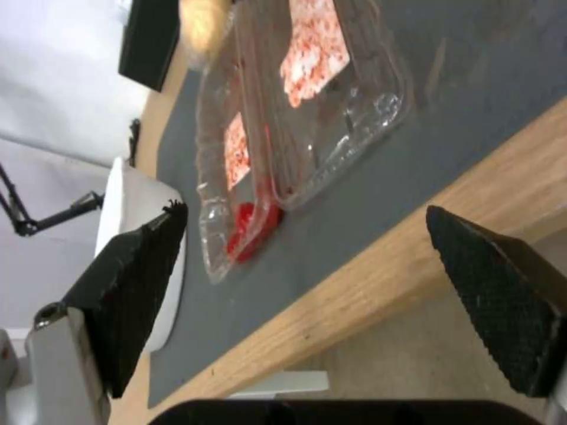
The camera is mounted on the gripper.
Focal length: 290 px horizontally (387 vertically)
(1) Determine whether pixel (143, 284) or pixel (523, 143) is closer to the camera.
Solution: Pixel (143, 284)
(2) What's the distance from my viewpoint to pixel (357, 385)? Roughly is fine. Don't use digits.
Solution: One hundred fourteen centimetres
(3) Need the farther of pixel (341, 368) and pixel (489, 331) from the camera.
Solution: Pixel (341, 368)
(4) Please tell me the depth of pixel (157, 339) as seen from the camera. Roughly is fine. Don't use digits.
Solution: Forty-two centimetres
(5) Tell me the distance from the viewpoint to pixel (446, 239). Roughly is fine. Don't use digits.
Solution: Eleven centimetres
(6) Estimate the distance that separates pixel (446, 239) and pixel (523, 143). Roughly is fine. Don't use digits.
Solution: Five centimetres
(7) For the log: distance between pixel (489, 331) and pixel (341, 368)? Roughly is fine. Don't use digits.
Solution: One hundred twenty-three centimetres
